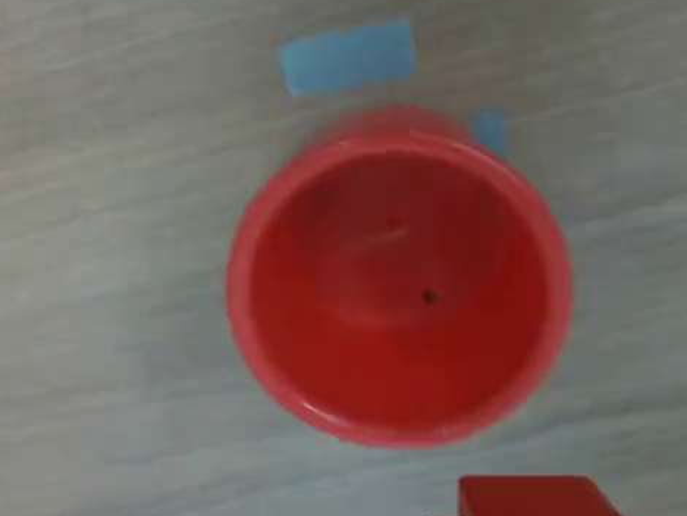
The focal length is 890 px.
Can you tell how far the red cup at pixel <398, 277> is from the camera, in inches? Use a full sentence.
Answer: Seen from the camera, the red cup at pixel <398, 277> lies at a depth of 12.6 in.
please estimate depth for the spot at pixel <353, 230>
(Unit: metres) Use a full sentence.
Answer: The camera sees the spot at pixel <353, 230> at a depth of 0.315 m.
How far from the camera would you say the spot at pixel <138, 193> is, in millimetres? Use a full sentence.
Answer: From the lens, the spot at pixel <138, 193> is about 317 mm away.
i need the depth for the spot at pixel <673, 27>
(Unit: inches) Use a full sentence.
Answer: The spot at pixel <673, 27> is at a depth of 11.4 in.
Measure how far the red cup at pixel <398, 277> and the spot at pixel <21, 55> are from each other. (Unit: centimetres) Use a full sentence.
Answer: The red cup at pixel <398, 277> and the spot at pixel <21, 55> are 14.7 cm apart.
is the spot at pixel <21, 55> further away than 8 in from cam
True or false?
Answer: True
